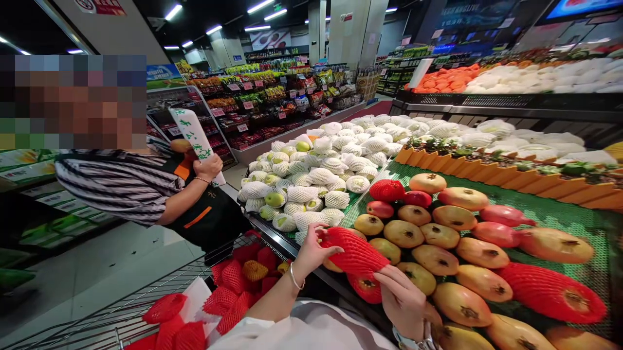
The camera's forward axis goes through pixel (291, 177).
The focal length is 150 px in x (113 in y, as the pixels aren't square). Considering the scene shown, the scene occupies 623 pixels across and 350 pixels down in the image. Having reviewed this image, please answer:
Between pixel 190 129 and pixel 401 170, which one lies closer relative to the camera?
pixel 190 129

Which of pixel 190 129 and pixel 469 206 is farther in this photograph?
pixel 190 129

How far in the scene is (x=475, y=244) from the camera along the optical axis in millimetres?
391

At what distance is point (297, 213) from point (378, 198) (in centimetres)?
29.7

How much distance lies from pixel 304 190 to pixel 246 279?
61.1 centimetres

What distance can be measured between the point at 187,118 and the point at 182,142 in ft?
0.498

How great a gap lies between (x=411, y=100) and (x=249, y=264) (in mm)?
3090

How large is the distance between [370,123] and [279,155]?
0.731 m

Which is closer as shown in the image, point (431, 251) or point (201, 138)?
point (431, 251)

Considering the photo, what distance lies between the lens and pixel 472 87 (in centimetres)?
166.7

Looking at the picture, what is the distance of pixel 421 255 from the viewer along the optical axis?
0.395 meters

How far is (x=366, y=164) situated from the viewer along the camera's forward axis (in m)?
0.680

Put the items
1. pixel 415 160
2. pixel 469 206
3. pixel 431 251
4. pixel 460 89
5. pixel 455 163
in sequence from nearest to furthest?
pixel 431 251 < pixel 469 206 < pixel 455 163 < pixel 415 160 < pixel 460 89

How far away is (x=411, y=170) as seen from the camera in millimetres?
660

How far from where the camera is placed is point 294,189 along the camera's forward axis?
601 millimetres

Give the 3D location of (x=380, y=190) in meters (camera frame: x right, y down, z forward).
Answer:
(0.305, 0.060, 0.525)

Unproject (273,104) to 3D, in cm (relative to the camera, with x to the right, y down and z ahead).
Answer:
(-30.0, -166.1, 263.5)

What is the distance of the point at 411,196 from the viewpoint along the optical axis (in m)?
0.507

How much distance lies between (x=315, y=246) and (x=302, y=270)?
0.063 m

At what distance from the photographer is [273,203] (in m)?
0.599

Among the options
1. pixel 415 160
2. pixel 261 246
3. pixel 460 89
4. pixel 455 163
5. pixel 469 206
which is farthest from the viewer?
pixel 460 89

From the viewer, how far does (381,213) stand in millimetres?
495

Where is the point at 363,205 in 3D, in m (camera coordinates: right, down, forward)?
(0.282, 0.148, 0.599)
